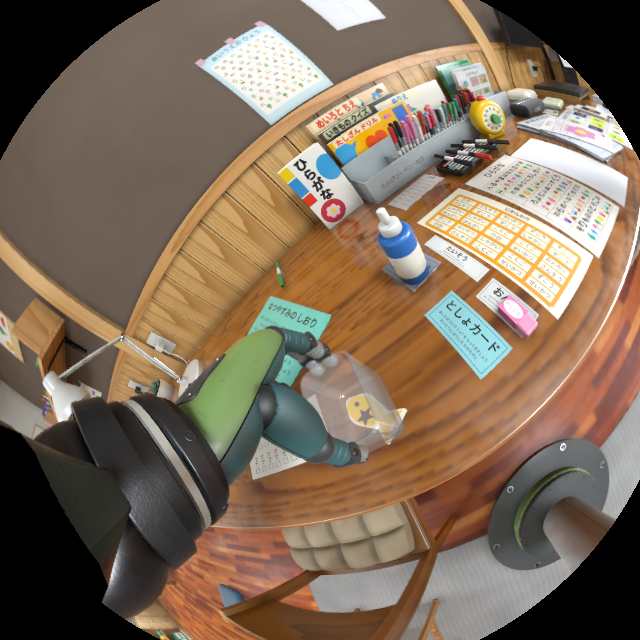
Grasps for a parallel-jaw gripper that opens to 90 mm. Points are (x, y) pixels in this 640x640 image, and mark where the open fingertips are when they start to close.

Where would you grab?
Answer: [[504, 331], [528, 306]]

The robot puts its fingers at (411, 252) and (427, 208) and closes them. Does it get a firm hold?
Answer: No

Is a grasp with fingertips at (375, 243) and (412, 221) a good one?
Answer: Yes

